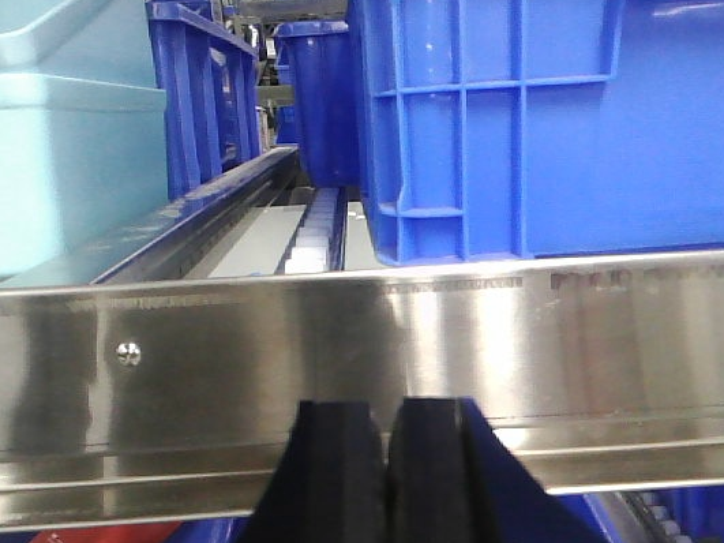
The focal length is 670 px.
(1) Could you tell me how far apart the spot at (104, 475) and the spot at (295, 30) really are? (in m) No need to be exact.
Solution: approx. 0.53 m
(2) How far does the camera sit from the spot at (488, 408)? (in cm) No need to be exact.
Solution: approx. 26 cm
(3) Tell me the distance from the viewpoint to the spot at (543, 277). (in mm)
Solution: approx. 245 mm
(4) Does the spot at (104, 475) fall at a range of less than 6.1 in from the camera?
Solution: no
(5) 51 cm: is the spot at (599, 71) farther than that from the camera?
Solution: no
